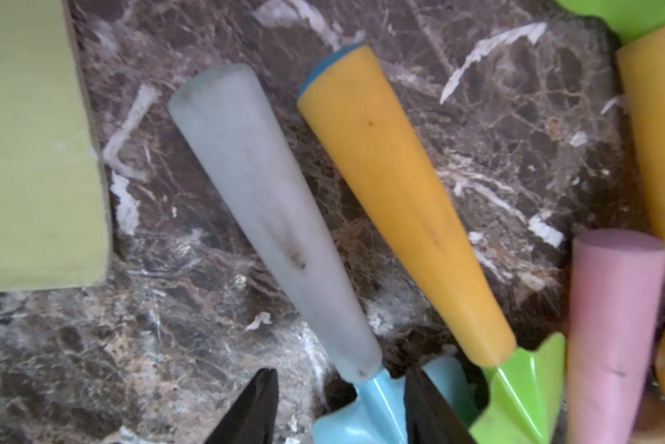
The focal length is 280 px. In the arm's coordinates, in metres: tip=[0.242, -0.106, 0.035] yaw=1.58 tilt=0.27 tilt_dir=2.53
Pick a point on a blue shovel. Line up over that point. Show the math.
Blue shovel: pixel (365, 430)
Where the gripper would land: (339, 375)
Offset right in the image ≈ 0.012 m
Offset up in the image ≈ -0.028 m
Image right, in the arm's axes = (cos(yaw), sin(yaw)) = (cos(1.58), sin(1.58)) = (-0.009, 1.000)
Image up, in the arm's axes = (-sin(yaw), cos(yaw)) = (-1.000, -0.009)
Move = offset right * image right + offset up * image up = 0.012 * (-0.009, 1.000) + (-0.028) * (-1.000, -0.009) = (0.028, 0.012) m
Goal = tip + move = (0.242, -0.106) + (0.028, 0.012) = (0.270, -0.094) m
Length of the move = sqrt(0.028^2 + 0.012^2) = 0.030 m
Already lined up (within 0.02 m)? 0.030 >= 0.02, so no
